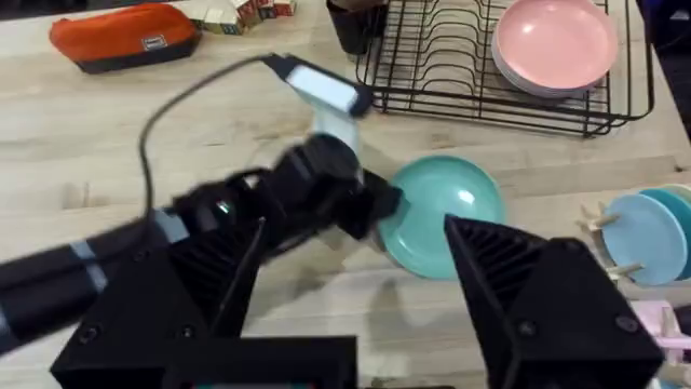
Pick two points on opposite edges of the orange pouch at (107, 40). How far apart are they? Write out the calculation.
Actual size ≈ 23.0 cm
Opposite edges: (58, 49), (193, 25)
Size in pixels = √((193 - 58)² + (49 - 25)²) = 137 px
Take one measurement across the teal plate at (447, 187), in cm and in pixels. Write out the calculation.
Actual size ≈ 17.1 cm
Opposite edges: (398, 260), (476, 166)
Size in pixels = √((476 - 398)² + (260 - 166)²) = 122 px
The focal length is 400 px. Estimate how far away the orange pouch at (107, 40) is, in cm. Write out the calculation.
Distance = focal length · actual size / size in pixels = 400 · 23.0 / 137 = 67.2 cm
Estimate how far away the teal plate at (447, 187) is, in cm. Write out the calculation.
Distance = focal length · actual size / size in pixels = 400 · 17.1 / 122 = 56.1 cm
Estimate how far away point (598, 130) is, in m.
0.59
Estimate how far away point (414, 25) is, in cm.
69.6
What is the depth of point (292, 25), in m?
0.73
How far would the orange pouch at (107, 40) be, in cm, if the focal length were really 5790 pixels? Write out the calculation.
Distance = focal length · actual size / size in pixels = 5790 · 23.0 / 137 = 972.0 cm
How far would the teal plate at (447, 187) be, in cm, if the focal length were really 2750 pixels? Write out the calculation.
Distance = focal length · actual size / size in pixels = 2750 · 17.1 / 122 = 385.5 cm
